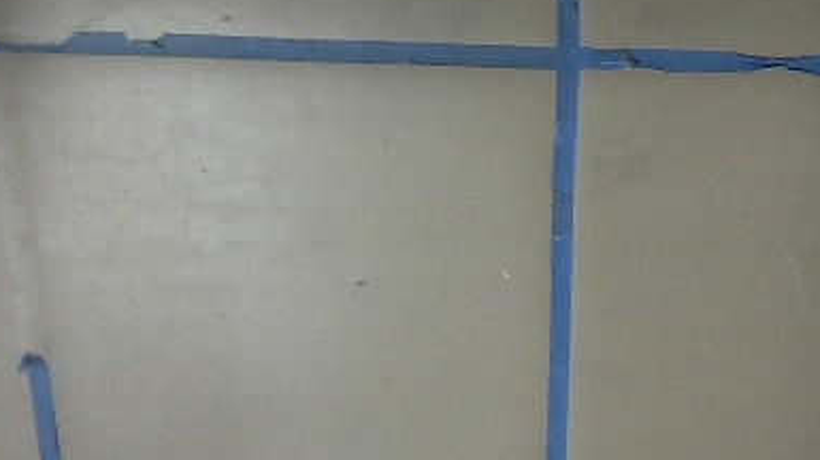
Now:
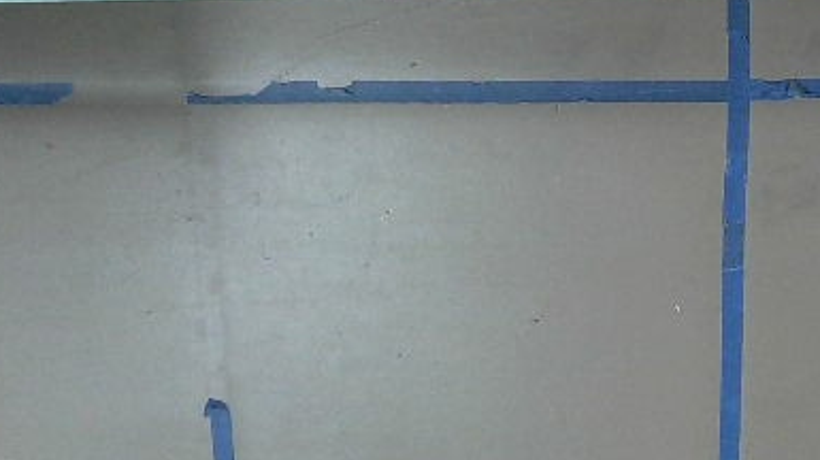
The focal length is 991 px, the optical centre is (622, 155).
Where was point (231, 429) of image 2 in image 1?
[49, 384]
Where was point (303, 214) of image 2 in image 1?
[115, 170]
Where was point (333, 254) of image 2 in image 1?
[148, 212]
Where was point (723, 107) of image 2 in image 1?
[551, 75]
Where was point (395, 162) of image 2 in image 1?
[210, 120]
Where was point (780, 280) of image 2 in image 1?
[609, 249]
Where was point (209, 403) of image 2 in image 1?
[25, 358]
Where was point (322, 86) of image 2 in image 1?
[130, 38]
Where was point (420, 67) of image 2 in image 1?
[234, 22]
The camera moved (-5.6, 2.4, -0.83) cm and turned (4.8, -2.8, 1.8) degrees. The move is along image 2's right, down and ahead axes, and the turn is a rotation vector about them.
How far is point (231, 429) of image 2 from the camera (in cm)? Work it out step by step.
Match in image 1: (49, 384)
Lens distortion: small
With the camera's turn undone = (49, 384) rotated by (-4.8, 2.8, -1.8) degrees = (108, 483)
Parallax in x = 108 - 231 = -123 px
Pixels from centre = 108 - 622 = -514 px
Depth = (focal length * move right - pixels from centre * move ahead) / parallax = (991 * (-5.6) - (-514) * (-0.83)) / (-123) = (-5549.6 - 426.62) / (-123) = -5976.22 / (-123) = 48.6 cm
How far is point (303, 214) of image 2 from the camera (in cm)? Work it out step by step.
Match in image 1: (115, 170)
Lens distortion: small
With the camera's turn undone = (115, 170) rotated by (-4.8, 2.8, -1.8) degrees = (174, 267)
Parallax in x = 174 - 303 = -129 px
Pixels from centre = 174 - 622 = -448 px
Depth = (focal length * move right - pixels from centre * move ahead) / parallax = (991 * (-5.6) - (-448) * (-0.83)) / (-129) = (-5549.6 - 371.84) / (-129) = -5921.44 / (-129) = 45.9 cm
